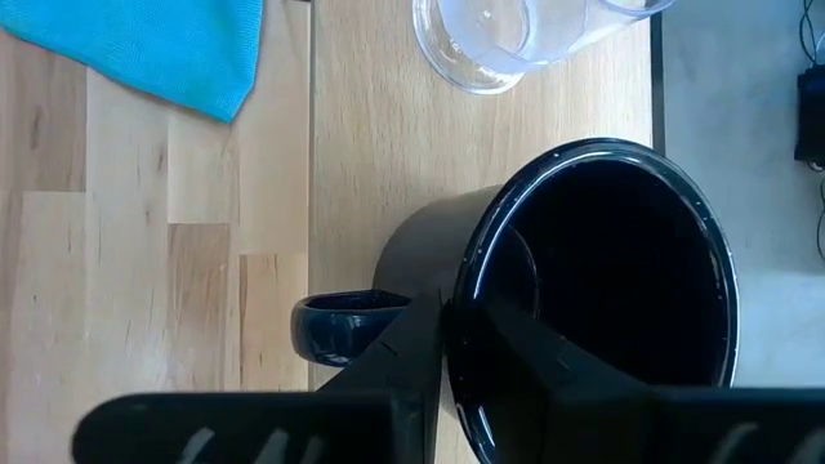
- If I'm facing the camera, should I look to my right or left of the handle at (343, 326) to find the black mug at (566, 297)?
- left
- Would pulling the black mug at (566, 297) to the left bring it closer to the centre of the photo?
- yes
- If this were one lens of a stereo pair, which would show the smaller disparity between left and right images: the handle at (343, 326) or the black mug at (566, 297)?
- the black mug
